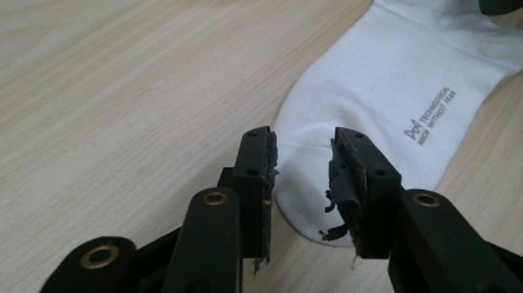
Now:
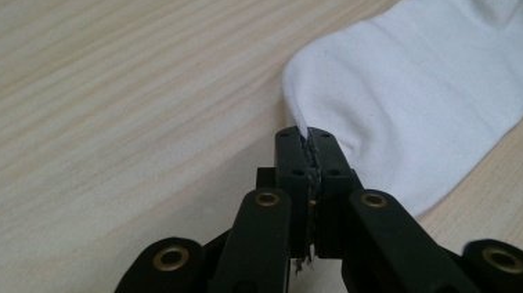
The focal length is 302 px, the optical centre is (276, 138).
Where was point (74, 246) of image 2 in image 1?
[29, 7]
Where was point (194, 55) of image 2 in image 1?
out of view
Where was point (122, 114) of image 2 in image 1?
out of view
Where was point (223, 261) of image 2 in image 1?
on the gripper
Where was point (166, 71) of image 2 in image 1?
out of view
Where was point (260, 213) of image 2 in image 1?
on the gripper
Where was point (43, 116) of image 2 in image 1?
out of view
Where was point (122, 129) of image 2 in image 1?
out of view
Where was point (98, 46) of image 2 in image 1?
out of view
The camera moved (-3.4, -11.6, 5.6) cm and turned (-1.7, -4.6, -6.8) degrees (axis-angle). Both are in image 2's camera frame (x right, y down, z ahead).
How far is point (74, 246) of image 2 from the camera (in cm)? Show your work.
In image 1: (29, 7)
Lens distortion: small
With the camera's turn undone = (29, 7) rotated by (1.7, 4.6, 6.8) degrees = (80, -22)
Disparity in y = -22 - 246 = -268 px
Pixels from centre = -22 - 138 = -160 px
Depth = (focal length × move down - pixels from centre × move ahead) / disparity = (302 × (-11.6) - (-160) × 5.6) / (-268) = (-3503.2 - (-896)) / (-268) = -2607.2 / (-268) = 9.7 cm
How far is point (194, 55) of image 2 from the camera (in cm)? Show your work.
In image 1: out of view, so can't triangulate
Depth by eye ≈ 13.0 cm
